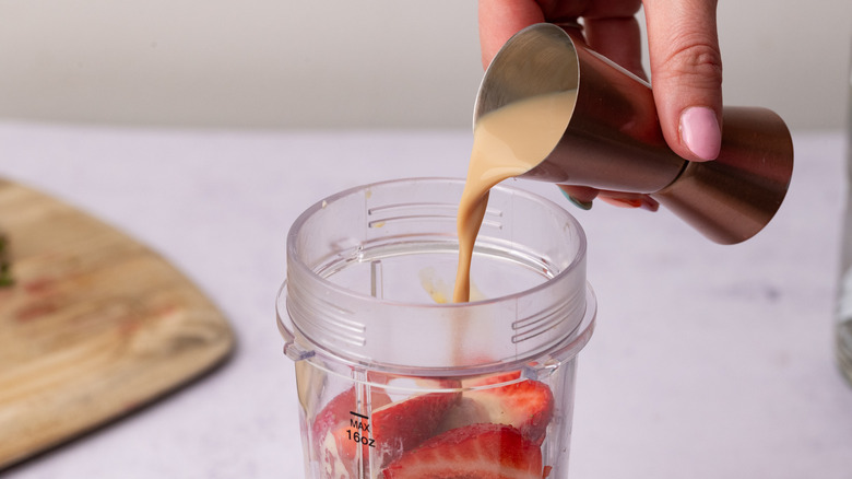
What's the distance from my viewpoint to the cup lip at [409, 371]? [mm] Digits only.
478
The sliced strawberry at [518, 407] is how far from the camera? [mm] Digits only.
499
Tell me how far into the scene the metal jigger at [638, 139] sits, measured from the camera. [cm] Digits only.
49.8
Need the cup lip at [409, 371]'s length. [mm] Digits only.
96
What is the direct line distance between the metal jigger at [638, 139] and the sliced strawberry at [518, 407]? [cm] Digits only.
9.5
